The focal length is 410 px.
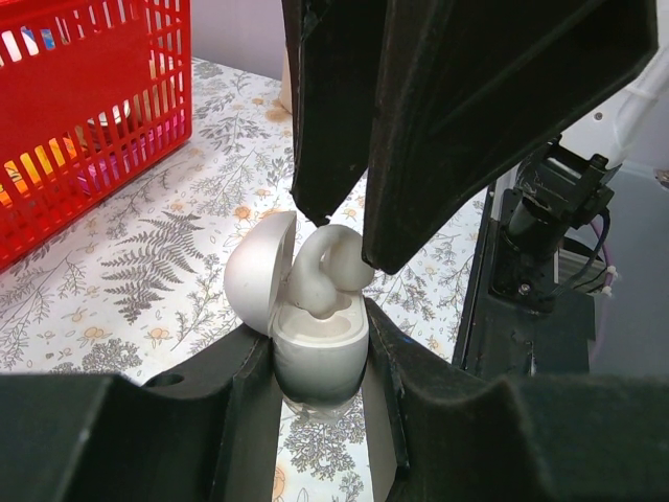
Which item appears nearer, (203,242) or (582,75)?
(582,75)

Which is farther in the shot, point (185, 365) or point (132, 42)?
point (132, 42)

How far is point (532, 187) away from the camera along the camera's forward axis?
0.419 m

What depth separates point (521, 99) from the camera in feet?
0.314

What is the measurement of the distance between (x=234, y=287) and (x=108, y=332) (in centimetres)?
34.8

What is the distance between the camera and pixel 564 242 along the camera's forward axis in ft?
1.740

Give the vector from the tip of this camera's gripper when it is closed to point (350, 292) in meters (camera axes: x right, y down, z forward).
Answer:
(0.008, -0.007, -0.033)

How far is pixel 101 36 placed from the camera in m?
0.383

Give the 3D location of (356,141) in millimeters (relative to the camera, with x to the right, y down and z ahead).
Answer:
(9, -35, 127)

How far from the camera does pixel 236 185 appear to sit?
1.766ft

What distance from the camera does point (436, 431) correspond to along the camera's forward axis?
0.051 m

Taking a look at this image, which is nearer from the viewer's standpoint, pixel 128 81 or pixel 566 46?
pixel 566 46

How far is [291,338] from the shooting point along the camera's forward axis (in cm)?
9.4

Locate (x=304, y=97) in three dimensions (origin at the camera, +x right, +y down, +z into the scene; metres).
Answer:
(-0.006, -0.043, 0.112)

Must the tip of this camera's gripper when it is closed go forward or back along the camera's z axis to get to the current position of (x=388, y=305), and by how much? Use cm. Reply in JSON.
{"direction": "forward", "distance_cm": 28.2}

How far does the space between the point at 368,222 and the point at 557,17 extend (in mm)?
56

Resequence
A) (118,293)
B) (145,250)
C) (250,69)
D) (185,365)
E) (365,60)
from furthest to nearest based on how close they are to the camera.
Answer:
(250,69), (145,250), (118,293), (365,60), (185,365)

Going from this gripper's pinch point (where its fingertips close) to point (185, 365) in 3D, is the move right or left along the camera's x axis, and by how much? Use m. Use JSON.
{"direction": "left", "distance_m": 0.027}

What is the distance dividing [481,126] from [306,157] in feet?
0.162

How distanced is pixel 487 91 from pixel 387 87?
0.023 metres

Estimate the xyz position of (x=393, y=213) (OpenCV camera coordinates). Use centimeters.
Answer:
(1.6, -0.9, 9.5)

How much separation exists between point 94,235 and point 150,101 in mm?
169

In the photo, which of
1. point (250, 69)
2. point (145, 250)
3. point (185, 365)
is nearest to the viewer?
point (185, 365)

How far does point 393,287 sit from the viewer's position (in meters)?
0.450

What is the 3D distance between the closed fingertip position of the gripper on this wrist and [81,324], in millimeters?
334

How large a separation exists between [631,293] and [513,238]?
15.0cm

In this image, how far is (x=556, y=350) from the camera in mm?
413
